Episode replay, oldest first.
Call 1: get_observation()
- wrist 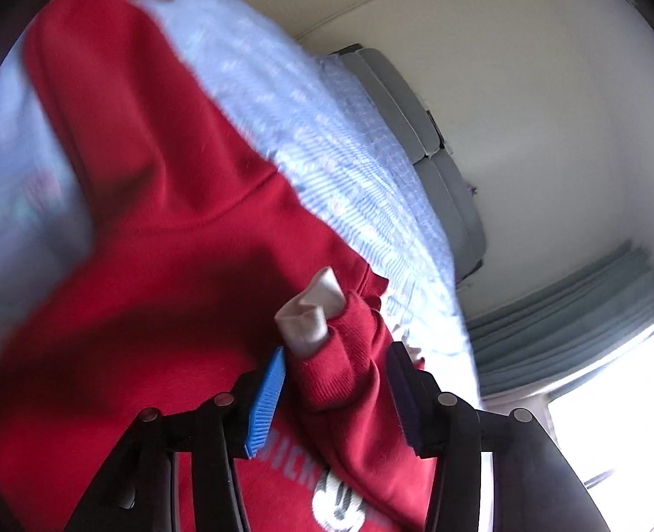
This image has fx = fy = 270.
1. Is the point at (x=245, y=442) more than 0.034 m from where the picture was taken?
yes
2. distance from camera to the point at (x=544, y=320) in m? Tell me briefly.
1.555 m.
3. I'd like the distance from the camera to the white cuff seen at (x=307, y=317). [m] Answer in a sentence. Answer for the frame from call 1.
It's roughly 0.135 m from the lens.
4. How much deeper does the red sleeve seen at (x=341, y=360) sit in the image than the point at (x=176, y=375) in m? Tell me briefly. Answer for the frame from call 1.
Close to 0.026 m.
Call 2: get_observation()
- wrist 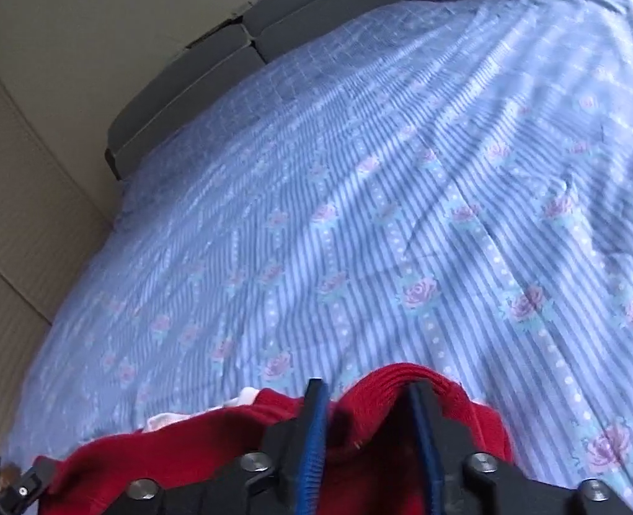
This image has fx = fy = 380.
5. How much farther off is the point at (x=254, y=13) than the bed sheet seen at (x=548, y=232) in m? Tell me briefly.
Around 1.305 m, I think.
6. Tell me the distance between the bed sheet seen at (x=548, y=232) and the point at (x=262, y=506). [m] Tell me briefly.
Best guess: 0.200 m.
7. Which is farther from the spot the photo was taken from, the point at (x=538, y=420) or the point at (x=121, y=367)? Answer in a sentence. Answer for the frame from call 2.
The point at (x=121, y=367) is more distant.
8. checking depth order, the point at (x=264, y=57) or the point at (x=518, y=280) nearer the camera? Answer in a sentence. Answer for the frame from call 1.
Pretty sure it's the point at (x=264, y=57).
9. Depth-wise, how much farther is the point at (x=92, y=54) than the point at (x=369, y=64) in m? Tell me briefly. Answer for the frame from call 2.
0.902 m farther.
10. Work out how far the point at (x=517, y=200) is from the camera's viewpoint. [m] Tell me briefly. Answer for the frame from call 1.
1.746 m or so.
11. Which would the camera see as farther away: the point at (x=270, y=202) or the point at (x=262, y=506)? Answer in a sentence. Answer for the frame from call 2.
The point at (x=270, y=202) sits farther back.
